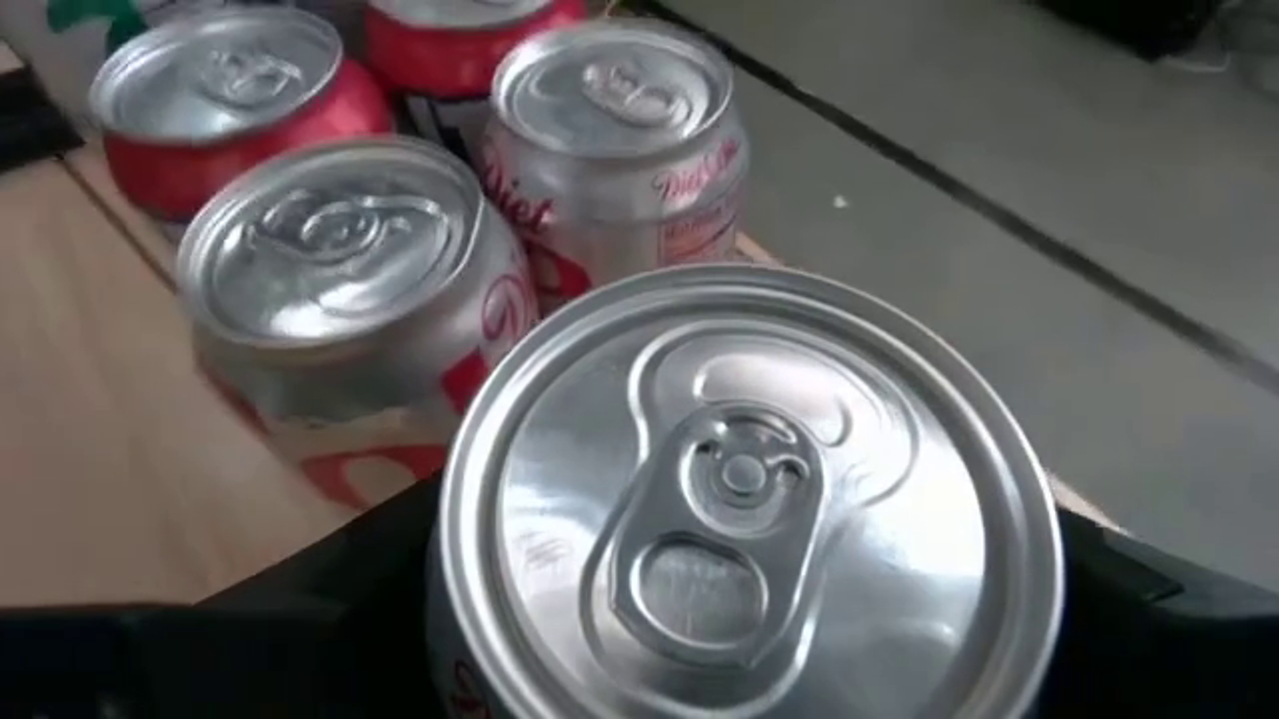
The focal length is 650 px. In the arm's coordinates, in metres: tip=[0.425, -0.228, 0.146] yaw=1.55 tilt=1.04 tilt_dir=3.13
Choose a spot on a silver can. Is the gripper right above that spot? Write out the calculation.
Silver can: at (744, 498)
Spot straight below the gripper: (714, 470)
Error right in the picture ~ 0.000 m
Error up in the picture ~ -0.025 m
Picture right, in the arm's axes = (cos(yaw), sin(yaw)) = (cos(1.55), sin(1.55)) = (0.021, 1.000)
Picture up, in the arm's axes = (-sin(yaw), cos(yaw)) = (-1.000, 0.021)
Move = error right * picture right + error up * picture up = 0.000 * (0.021, 1.000) + (-0.025) * (-1.000, 0.021) = (0.025, -0.001) m
Target = tip + move = (0.425, -0.228) + (0.025, -0.001) = (0.450, -0.229) m
Distance to move = sqrt(0.025**2 + (-0.001)**2) = 0.025 m
Lined up (within 0.02 m)? 0.025 >= 0.02, so no
